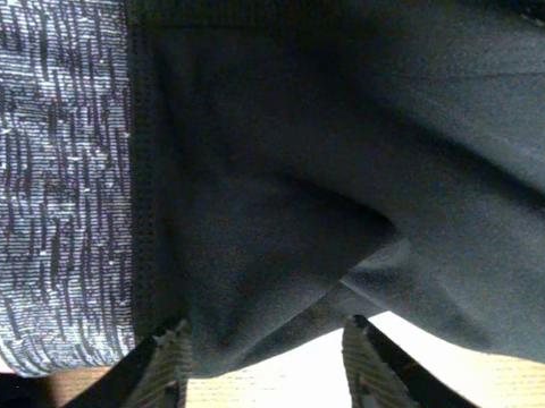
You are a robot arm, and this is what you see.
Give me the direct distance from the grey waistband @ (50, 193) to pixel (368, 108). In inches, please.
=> 3.6 inches
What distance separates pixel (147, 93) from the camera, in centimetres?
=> 10.0 centimetres
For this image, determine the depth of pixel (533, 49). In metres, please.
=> 0.102 metres
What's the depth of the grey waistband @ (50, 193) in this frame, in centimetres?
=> 9.5 centimetres
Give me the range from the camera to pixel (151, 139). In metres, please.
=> 0.100 metres
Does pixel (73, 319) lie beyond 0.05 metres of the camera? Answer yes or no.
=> Yes
